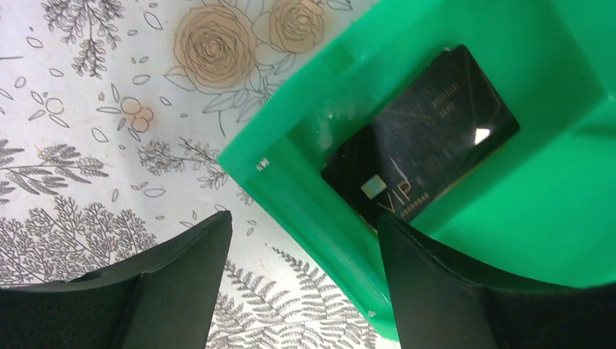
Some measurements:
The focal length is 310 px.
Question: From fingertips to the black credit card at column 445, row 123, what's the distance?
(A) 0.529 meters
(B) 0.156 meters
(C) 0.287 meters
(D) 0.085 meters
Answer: D

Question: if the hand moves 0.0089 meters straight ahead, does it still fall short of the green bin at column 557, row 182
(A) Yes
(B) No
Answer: A

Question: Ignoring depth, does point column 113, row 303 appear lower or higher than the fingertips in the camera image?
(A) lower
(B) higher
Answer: A

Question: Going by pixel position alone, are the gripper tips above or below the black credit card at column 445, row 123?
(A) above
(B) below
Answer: B

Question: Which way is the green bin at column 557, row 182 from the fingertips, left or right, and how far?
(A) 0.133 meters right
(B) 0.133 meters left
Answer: A

